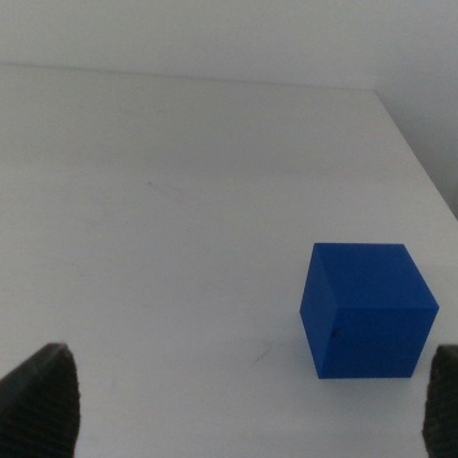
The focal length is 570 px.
**Please report the left/right offset of the blue cube seen at 368,312 from the gripper.
Options: 60 mm to the left | 60 mm to the right**
60 mm to the right

**How far must you still advance to be level with the blue cube seen at 368,312?
Options: 70 mm | 141 mm | 284 mm | 570 mm**
141 mm

